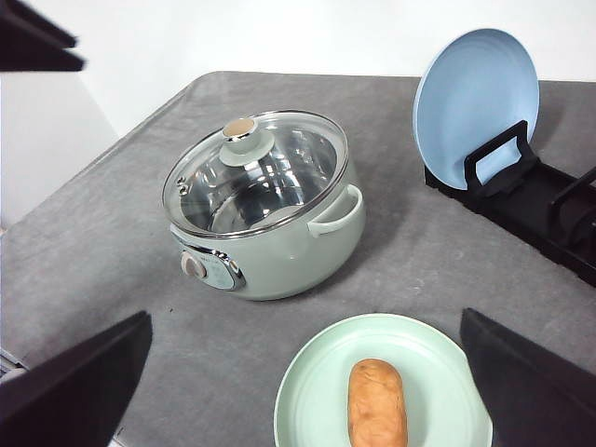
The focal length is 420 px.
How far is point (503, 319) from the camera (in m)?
0.449
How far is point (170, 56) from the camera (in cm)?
118.9
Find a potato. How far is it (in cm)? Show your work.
Pixel: (378, 406)
Edge pixels: (347, 402), (404, 402)
Size in the image = 404 - 347 = 57 px
Physical size ≈ 5.1 cm
Distance from the camera = focal length × physical size / size in the image = 420 × 5.1 / 57 = 37.6 cm
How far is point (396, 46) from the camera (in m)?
0.829
